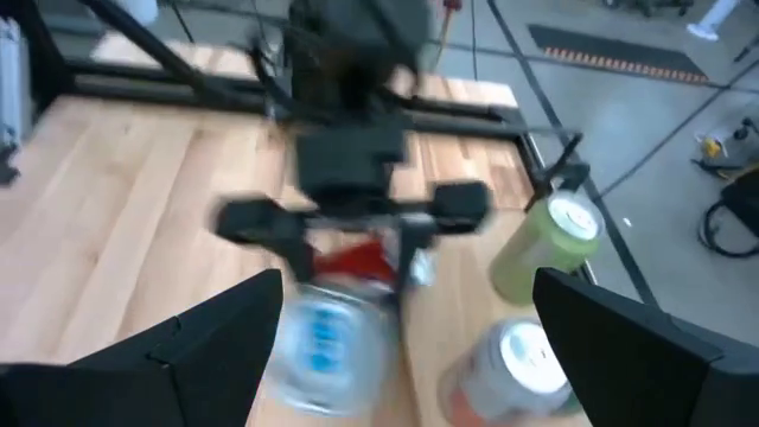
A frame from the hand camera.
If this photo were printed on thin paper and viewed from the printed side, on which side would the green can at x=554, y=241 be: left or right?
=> right
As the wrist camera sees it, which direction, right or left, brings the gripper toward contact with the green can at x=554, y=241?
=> right
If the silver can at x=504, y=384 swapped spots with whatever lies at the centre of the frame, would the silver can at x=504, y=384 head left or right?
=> left
